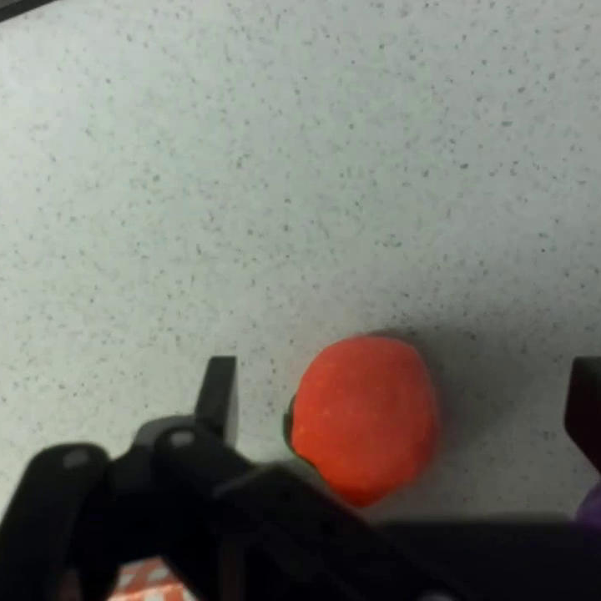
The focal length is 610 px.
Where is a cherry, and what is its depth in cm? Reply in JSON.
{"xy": [364, 417], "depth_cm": 20.0}
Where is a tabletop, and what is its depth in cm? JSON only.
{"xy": [75, 234], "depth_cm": 23.9}
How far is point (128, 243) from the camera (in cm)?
23.8
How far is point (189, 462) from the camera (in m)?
0.11
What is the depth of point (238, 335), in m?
0.24
